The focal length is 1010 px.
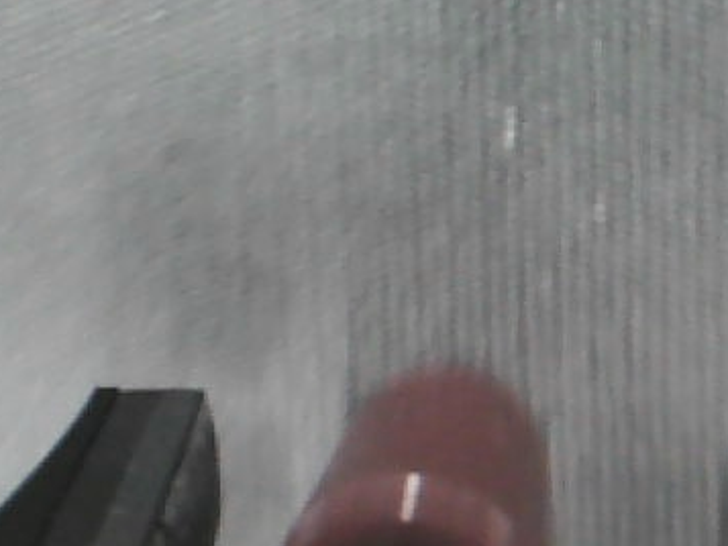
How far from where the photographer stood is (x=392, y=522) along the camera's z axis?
0.11 meters

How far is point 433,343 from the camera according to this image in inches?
5.66

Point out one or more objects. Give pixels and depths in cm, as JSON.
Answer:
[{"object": "capacitor", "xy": [435, 516], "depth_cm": 11.2}]

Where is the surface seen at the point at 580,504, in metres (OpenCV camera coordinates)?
(0.031, 0.033, 0.146)

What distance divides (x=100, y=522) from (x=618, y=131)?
80mm

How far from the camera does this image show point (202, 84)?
0.463 ft

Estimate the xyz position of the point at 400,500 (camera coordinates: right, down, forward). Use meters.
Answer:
(0.004, 0.025, 0.114)

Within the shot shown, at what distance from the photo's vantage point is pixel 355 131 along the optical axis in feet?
0.46

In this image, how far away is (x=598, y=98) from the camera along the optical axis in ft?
0.44

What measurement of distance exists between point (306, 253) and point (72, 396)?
41 millimetres

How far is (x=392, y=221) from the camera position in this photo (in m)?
0.14

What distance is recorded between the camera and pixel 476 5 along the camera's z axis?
13.3cm

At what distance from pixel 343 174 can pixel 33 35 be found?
0.05m

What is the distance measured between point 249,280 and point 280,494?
32mm

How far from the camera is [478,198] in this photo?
13.8 cm
